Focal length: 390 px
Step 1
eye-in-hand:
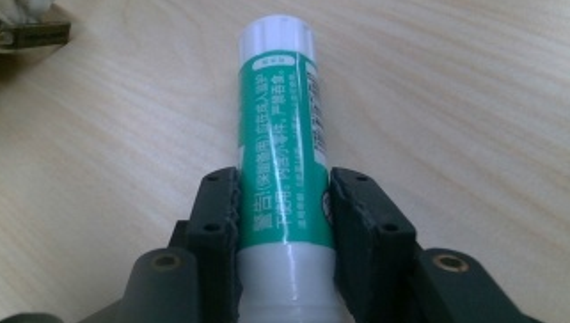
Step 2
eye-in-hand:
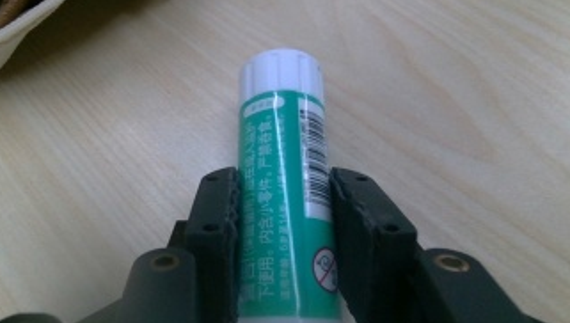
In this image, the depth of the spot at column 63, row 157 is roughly twelve centimetres.
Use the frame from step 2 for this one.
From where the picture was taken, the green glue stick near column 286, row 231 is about eight centimetres away.
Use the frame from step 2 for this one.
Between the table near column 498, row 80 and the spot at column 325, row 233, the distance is ten centimetres.
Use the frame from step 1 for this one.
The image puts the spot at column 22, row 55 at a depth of fifteen centimetres.
